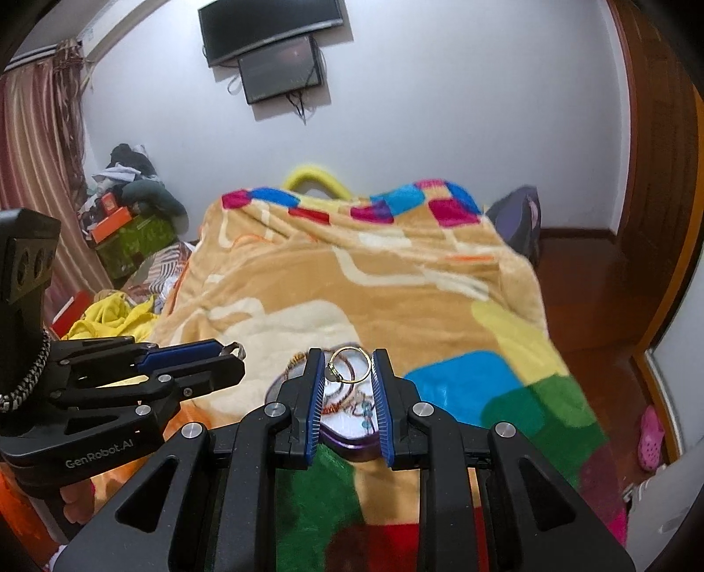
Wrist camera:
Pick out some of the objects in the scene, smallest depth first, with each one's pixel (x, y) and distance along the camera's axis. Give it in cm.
- purple round tray: [368, 448]; 16.1 cm
- colorful blanket: [416, 272]; 36.9 cm

